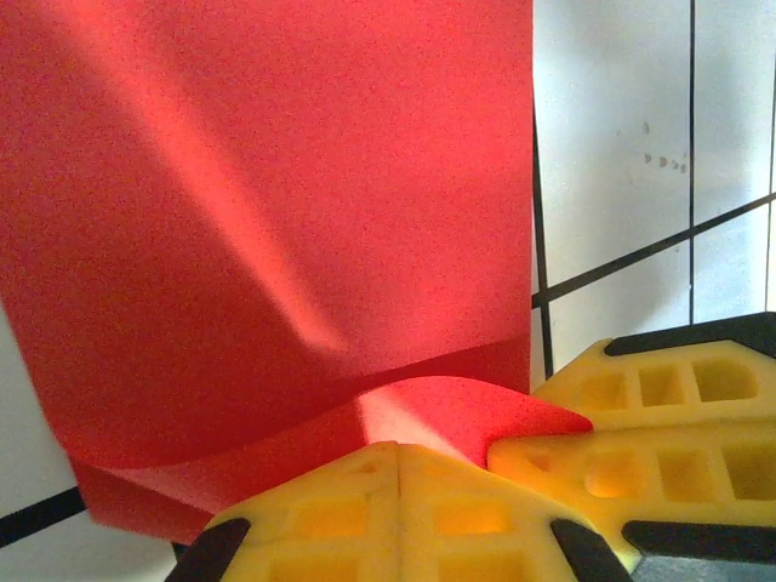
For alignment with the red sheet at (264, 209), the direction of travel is left.
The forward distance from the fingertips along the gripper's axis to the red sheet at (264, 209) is 0.007 m.
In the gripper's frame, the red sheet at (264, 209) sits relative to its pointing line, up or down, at 0.050 m up.
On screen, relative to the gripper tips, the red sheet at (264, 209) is higher.
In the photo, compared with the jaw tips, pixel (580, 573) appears lower.
